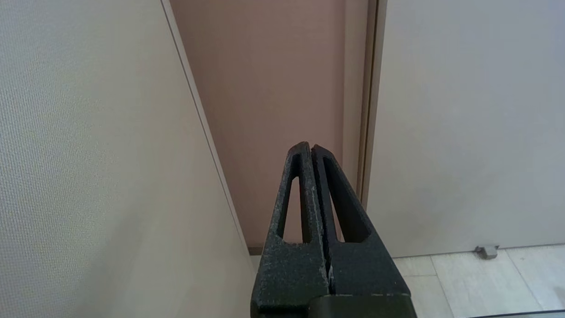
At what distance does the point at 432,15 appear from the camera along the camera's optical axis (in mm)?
423

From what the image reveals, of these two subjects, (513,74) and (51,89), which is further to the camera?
(513,74)

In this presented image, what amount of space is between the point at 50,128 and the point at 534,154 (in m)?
0.742

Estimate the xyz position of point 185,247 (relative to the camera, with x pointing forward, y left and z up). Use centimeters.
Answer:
(39.6, 12.9, -11.7)

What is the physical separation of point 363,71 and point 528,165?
394 mm

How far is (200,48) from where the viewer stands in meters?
0.527

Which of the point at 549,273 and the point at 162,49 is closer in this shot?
the point at 162,49

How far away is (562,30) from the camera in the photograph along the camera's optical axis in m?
0.431

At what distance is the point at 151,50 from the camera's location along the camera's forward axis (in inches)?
13.80

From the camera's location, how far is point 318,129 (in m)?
0.622

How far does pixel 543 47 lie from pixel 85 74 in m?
0.590

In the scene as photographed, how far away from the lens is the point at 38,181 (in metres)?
0.194

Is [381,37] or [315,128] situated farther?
[315,128]

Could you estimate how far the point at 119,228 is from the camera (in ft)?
0.875

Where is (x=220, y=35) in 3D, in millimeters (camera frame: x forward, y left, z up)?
(511, 104, 208)

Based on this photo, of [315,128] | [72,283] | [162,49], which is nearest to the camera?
[72,283]

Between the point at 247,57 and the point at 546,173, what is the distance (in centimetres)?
63.6

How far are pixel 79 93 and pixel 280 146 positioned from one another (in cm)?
44.5

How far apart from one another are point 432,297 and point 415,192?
0.278 meters

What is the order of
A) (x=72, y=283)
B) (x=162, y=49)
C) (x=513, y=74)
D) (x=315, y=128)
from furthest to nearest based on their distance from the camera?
(x=315, y=128), (x=513, y=74), (x=162, y=49), (x=72, y=283)

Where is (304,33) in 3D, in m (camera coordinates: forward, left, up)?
(0.505, -0.036, 0.209)

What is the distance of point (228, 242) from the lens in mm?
588

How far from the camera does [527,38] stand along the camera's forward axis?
1.438 feet
